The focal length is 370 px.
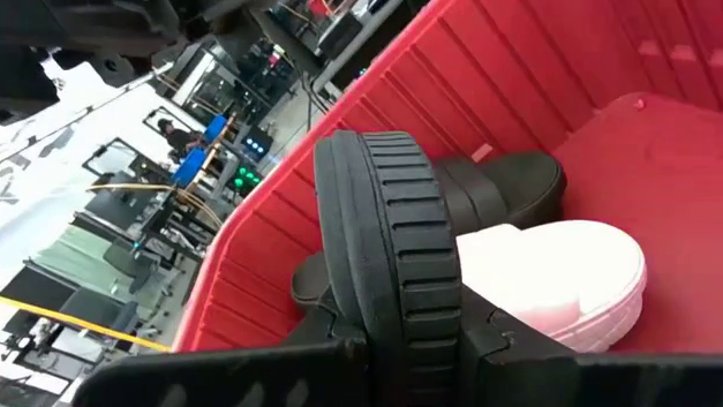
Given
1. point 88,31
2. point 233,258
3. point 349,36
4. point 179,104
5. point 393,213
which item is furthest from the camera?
point 179,104

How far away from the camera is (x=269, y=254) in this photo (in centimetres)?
38.9

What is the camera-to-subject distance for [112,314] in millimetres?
4487

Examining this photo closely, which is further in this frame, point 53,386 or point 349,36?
point 53,386

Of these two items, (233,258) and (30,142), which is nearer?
(233,258)

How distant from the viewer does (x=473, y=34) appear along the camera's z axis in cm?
32.7

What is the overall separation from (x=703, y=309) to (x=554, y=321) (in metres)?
0.10

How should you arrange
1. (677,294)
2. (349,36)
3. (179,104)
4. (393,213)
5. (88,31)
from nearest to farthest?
(393,213) → (88,31) → (677,294) → (349,36) → (179,104)

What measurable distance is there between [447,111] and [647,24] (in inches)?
6.39

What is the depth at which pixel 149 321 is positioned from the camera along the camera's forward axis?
4.93 meters

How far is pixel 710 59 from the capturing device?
257mm

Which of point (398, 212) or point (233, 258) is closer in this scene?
point (398, 212)

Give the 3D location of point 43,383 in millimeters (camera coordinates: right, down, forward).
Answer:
(-4199, 2375, 4881)

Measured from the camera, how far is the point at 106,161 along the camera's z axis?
4609mm

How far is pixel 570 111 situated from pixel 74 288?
5.61m

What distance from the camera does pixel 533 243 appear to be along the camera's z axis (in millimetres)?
250

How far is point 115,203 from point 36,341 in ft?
9.09

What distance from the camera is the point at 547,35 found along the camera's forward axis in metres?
0.33

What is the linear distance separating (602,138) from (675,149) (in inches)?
2.47

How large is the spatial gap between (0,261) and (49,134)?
64.05 inches

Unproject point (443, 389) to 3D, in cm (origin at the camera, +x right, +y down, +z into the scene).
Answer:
(1.6, 3.7, 7.3)

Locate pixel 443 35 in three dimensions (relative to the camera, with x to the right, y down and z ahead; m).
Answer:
(0.071, -0.146, 0.324)

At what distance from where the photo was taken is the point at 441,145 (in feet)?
1.21
